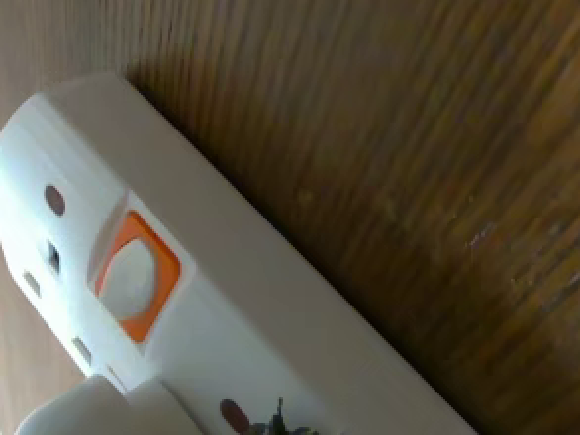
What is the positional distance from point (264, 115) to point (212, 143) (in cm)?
1.8

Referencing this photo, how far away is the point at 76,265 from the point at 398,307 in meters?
0.063

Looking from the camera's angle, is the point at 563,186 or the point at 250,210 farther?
the point at 250,210

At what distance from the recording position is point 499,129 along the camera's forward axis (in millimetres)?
79

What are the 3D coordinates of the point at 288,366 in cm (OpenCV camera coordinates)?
(0.0, 2.3, 9.7)

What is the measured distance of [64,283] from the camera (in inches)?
5.19

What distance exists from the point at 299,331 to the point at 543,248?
3.8cm

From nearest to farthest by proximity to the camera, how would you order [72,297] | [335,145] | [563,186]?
[563,186], [335,145], [72,297]

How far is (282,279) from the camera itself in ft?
0.345

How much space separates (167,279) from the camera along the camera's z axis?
108 mm

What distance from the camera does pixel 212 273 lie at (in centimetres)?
10.4

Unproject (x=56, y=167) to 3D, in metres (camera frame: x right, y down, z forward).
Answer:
(-0.044, -0.009, 0.120)

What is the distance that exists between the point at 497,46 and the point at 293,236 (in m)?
0.054

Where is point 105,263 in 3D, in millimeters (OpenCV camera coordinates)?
(-34, 9, 118)

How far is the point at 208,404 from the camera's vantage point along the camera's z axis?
107 mm

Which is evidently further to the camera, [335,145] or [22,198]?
[22,198]

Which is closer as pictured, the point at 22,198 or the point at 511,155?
the point at 511,155

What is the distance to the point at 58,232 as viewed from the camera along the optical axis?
12.5 cm

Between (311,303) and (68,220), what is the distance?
2.00 inches

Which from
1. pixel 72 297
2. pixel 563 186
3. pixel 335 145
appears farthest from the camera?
pixel 72 297

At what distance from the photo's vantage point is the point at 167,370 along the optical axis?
4.41 inches

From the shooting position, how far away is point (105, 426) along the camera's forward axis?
0.098m
